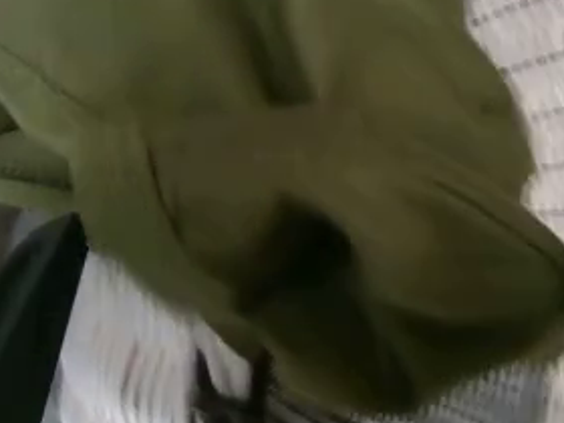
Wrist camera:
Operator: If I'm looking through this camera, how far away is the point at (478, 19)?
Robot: 365 millimetres
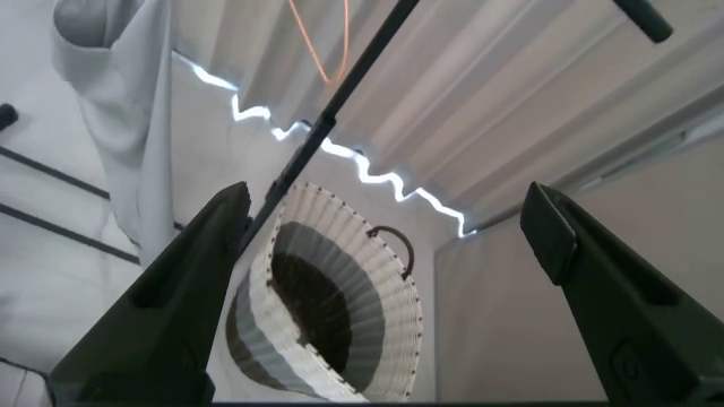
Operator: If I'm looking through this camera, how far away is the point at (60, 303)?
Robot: 886 millimetres
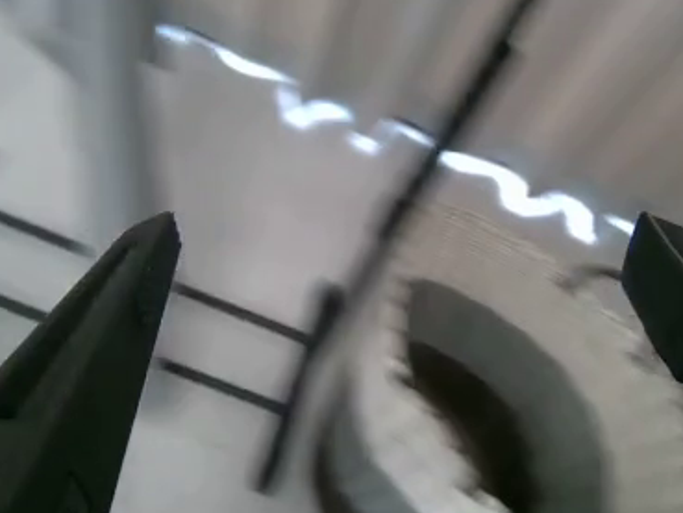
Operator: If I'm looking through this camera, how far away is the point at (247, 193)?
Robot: 1257 millimetres
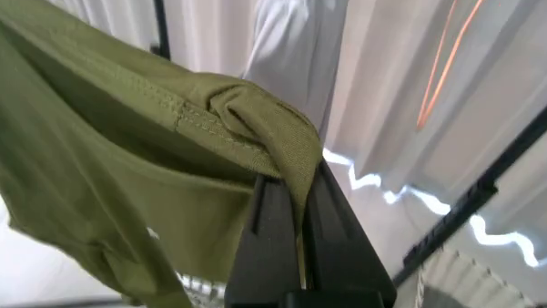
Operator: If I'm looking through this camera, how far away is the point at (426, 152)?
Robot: 1215 millimetres
